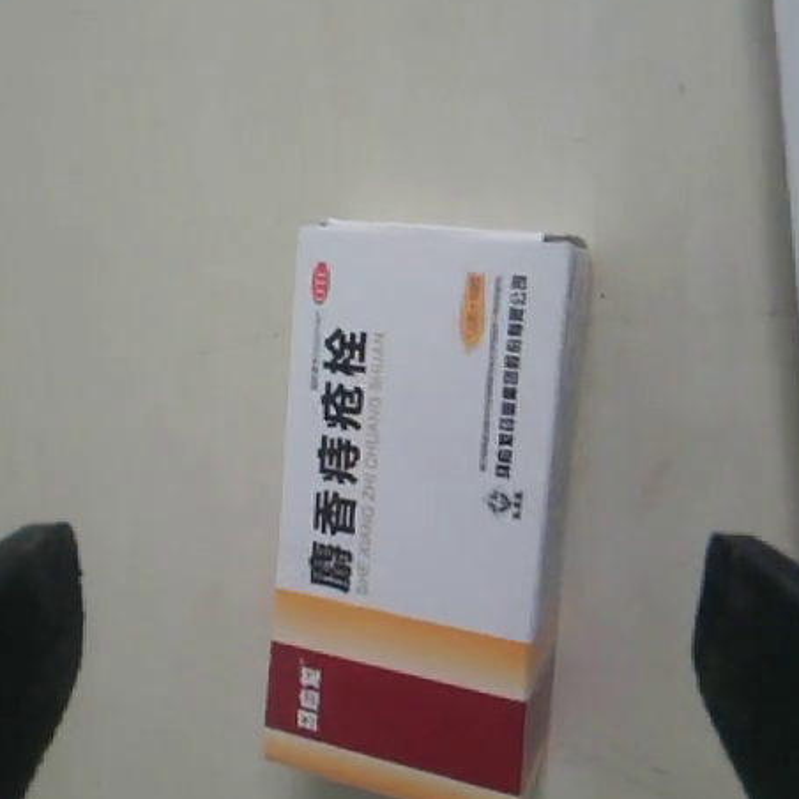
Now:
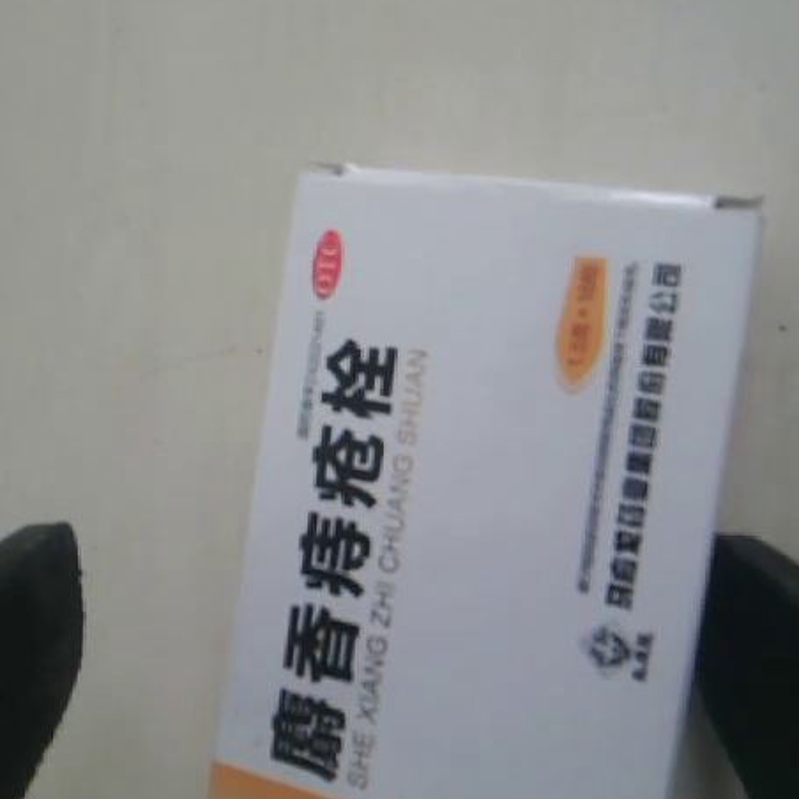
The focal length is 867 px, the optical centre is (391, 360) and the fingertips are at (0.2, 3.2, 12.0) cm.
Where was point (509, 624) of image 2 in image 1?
[442, 492]
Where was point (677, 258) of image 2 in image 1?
[524, 272]
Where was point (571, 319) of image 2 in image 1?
[466, 310]
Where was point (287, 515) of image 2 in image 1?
[308, 438]
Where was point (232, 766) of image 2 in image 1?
[287, 590]
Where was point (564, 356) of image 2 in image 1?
[464, 332]
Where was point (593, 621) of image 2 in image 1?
[489, 486]
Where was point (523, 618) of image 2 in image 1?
[450, 488]
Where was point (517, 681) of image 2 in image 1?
[448, 524]
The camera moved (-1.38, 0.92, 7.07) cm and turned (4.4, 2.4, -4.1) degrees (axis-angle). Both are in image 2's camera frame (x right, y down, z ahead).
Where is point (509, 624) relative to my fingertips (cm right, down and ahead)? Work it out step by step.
In image 1: (442, 492)
Lens distortion: small
With the camera's turn undone = (442, 492) rotated by (-4.4, -2.4, 4.1) degrees = (394, 563)
Shift in x = 394 - 509 = -115 px
Pixels from centre = 394 - 391 = 3 px
Depth = (focal length * move right - pixels from centre * move ahead) / shift = (867 * (-1.38) - 3 * 7.07) / (-115) = (-1196.46 - 21.21) / (-115) = -1217.67 / (-115) = 10.6 cm
Right of the camera = (x - centre x) * depth / focal length = (509 - 391) * 10.6 / 867 = 1.4 cm
Down from the camera = (y - centre y) * depth / focal length = (624 - 360) * 10.6 / 867 = 3.2 cm
From the fingertips = (right, down, depth) - fingertips = (1.4, 3.2, 10.6) - (0.2, 3.2, 12.0) = (1.2, 0.0, -1.4) cm
If I closed now, would that point be between the fingertips? yes
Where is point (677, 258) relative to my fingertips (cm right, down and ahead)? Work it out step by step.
In image 1: (524, 272)
Lens distortion: small
With the camera's turn undone = (524, 272) rotated by (-4.4, -2.4, 4.1) degrees = (490, 347)
Shift in x = 490 - 677 = -187 px
Pixels from centre = 490 - 391 = 99 px
Depth = (focal length * move right - pixels from centre * move ahead) / shift = (867 * (-1.38) - 99 * 7.07) / (-187) = (-1196.46 - 699.93) / (-187) = -1896.39 / (-187) = 10.1 cm
Right of the camera = (x - centre x) * depth / focal length = (677 - 391) * 10.1 / 867 = 3.3 cm
Down from the camera = (y - centre y) * depth / focal length = (258 - 360) * 10.1 / 867 = -1.2 cm
From the fingertips = (right, down, depth) - fingertips = (3.3, -1.2, 10.1) - (0.2, 3.2, 12.0) = (3.1, -4.4, -1.9) cm
If I closed now, would that point be between the fingertips? no
